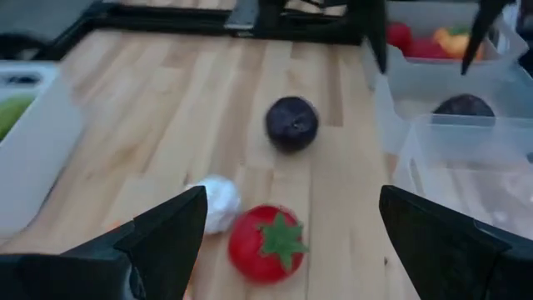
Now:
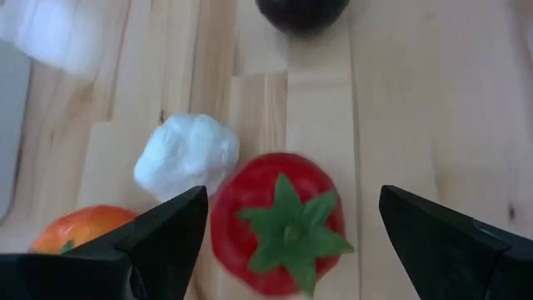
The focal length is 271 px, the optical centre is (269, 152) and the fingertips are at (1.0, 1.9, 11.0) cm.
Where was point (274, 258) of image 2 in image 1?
[272, 249]
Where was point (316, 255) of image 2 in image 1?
[293, 251]
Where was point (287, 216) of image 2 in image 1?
[279, 231]
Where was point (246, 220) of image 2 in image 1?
[259, 229]
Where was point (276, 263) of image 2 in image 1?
[274, 251]
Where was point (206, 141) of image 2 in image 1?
[230, 194]
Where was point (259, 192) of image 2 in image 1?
[265, 218]
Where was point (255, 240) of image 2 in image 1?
[262, 239]
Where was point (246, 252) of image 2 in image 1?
[257, 245]
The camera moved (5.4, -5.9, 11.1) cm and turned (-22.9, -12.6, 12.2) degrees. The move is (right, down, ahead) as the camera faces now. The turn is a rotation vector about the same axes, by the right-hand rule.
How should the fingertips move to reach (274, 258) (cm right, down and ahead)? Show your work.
Same point in image 1: (272, 249)
Lens distortion: small
With the camera's turn undone = (272, 249) rotated by (22.9, 12.6, -12.2) degrees = (340, 129)
Shift in y = 129 - 258 = -129 px
Pixels from centre = 129 - 152 = -23 px
Depth = (focal length * move down - pixels from centre * move ahead) / shift = (271 * (-5.9) - (-23) * 11.1) / (-129) = (-1598.9 - (-255.3)) / (-129) = -1343.6 / (-129) = 10.4 cm
Right of the camera = (x - centre x) * depth / focal length = (274 - 269) * 10.4 / 271 = 0.2 cm
Down from the camera = (y - centre y) * depth / focal length = (258 - 152) * 10.4 / 271 = 4.1 cm
From the fingertips = (right, down, depth) - fingertips = (0.2, 4.1, 10.4) - (1.0, 1.9, 11.0) = (-0.8, 2.2, -0.6) cm
Would closing now pinch that exact spot? no
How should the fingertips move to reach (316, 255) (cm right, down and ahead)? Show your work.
Same point in image 1: (293, 251)
Lens distortion: small
With the camera's turn undone = (293, 251) rotated by (22.9, 12.6, -12.2) degrees = (362, 127)
Shift in y = 127 - 255 = -128 px
Pixels from centre = 127 - 152 = -25 px
Depth = (focal length * move down - pixels from centre * move ahead) / shift = (271 * (-5.9) - (-25) * 11.1) / (-128) = (-1598.9 - (-277.5)) / (-128) = -1321.4 / (-128) = 10.3 cm
Right of the camera = (x - centre x) * depth / focal length = (316 - 269) * 10.3 / 271 = 1.8 cm
Down from the camera = (y - centre y) * depth / focal length = (255 - 152) * 10.3 / 271 = 3.9 cm
From the fingertips = (right, down, depth) - fingertips = (1.8, 3.9, 10.3) - (1.0, 1.9, 11.0) = (0.8, 2.0, -0.7) cm
Would closing now pinch that exact spot? maybe
